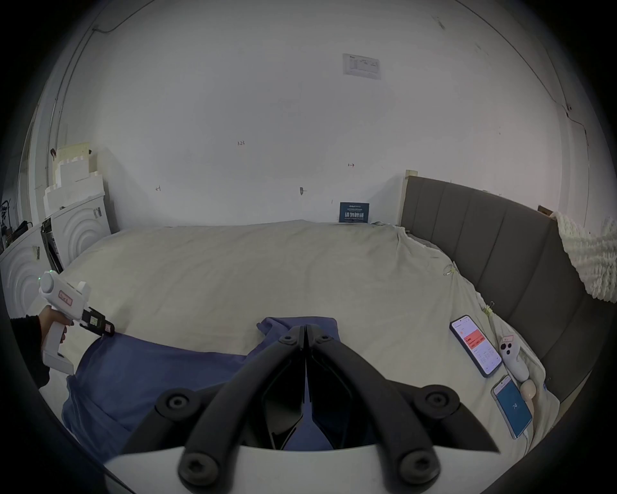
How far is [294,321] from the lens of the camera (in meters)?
0.35

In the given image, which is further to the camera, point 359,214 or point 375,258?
point 359,214

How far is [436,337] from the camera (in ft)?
0.96

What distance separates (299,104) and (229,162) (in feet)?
1.66

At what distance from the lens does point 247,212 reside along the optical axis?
1025 mm

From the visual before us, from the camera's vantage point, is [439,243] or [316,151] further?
[316,151]

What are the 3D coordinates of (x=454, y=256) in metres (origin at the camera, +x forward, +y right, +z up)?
(0.518, 0.521, -0.031)

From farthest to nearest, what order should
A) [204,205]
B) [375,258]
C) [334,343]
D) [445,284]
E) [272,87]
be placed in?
[204,205], [272,87], [375,258], [445,284], [334,343]

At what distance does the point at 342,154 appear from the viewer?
2.989 feet

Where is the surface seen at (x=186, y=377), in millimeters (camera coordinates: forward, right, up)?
(219, -215, -228)

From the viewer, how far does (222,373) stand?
0.24m

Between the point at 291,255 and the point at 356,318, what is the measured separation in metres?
0.34

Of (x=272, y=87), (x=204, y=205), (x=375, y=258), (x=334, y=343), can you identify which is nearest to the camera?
(x=334, y=343)

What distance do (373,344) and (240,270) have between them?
426 mm

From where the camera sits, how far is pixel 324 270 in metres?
0.55

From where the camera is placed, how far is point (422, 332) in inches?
12.32

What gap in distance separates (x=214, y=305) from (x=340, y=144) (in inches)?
37.43

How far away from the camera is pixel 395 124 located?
2.717 feet

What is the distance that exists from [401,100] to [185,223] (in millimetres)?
1568

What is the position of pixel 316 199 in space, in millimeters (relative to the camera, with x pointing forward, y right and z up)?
(1012, 43, 274)

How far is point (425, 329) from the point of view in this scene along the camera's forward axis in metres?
0.32

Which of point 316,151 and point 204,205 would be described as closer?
point 316,151

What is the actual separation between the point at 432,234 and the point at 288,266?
605 mm
